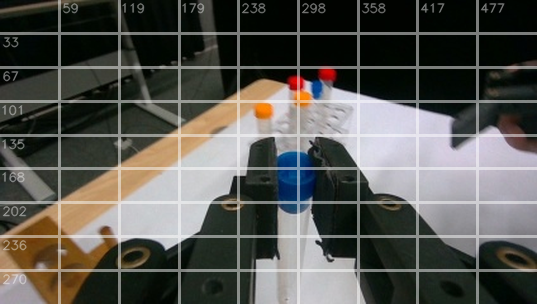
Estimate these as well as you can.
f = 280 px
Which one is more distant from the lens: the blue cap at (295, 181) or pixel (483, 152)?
pixel (483, 152)
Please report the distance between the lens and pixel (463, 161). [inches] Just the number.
16.3
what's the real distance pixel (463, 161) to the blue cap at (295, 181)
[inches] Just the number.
17.1
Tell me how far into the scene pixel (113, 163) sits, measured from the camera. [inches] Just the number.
54.9
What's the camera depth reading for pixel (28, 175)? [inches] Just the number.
50.5
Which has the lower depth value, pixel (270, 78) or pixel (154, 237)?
pixel (154, 237)
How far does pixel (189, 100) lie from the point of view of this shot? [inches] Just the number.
74.6
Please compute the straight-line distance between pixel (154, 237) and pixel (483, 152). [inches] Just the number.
19.4
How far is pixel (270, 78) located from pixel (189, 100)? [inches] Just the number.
25.5
